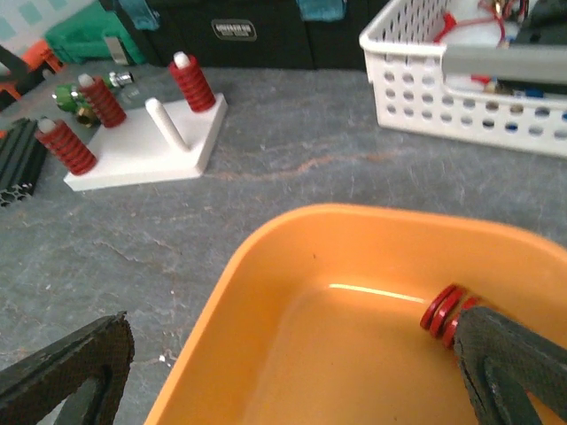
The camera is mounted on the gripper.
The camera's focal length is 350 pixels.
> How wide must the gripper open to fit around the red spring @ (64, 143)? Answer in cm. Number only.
2.6
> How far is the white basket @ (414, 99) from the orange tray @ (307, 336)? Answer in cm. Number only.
18.9
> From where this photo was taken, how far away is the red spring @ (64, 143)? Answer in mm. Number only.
328
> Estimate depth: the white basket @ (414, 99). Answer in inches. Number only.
10.2
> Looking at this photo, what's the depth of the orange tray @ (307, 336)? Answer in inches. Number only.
8.0
